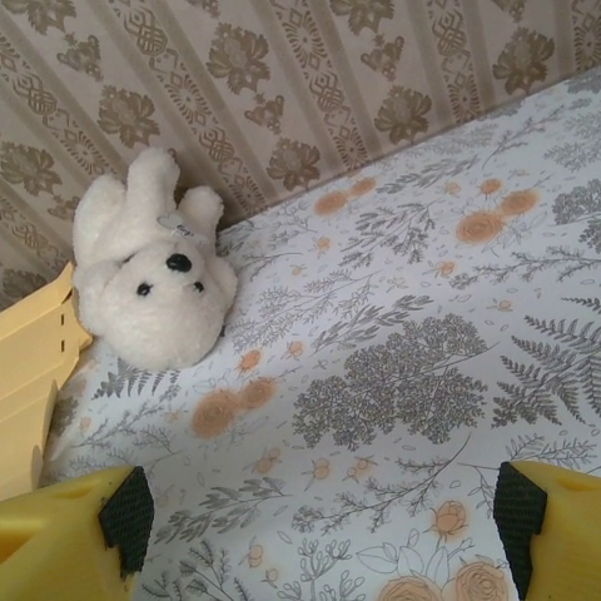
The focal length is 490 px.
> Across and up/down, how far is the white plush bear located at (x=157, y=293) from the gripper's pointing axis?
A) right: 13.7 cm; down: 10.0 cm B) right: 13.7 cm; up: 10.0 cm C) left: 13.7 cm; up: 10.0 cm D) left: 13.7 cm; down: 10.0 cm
D)
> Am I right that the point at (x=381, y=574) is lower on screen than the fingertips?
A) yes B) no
A)
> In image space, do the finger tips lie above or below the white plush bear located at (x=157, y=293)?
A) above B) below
B)
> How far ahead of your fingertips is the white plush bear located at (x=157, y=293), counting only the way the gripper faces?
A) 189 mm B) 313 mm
B)
